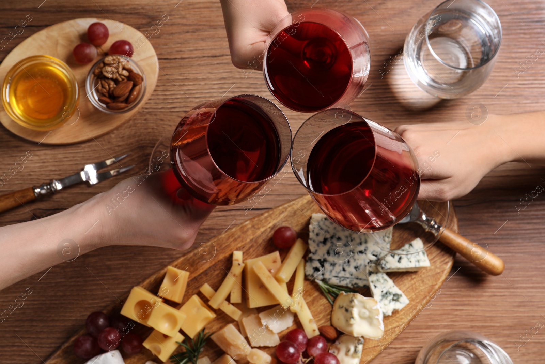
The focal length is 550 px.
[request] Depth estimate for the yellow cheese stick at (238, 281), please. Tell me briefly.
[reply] The yellow cheese stick at (238, 281) lies at roughly 578 millimetres from the camera.
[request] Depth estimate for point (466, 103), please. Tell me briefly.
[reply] Point (466, 103) lies at roughly 590 millimetres from the camera.
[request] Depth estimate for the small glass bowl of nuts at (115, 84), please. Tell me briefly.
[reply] The small glass bowl of nuts at (115, 84) lies at roughly 572 millimetres from the camera.
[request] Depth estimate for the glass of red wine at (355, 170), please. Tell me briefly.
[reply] The glass of red wine at (355, 170) lies at roughly 442 millimetres from the camera.
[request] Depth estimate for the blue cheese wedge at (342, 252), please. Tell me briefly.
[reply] The blue cheese wedge at (342, 252) lies at roughly 579 millimetres from the camera.
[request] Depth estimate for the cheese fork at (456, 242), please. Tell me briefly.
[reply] The cheese fork at (456, 242) lies at roughly 571 millimetres from the camera.
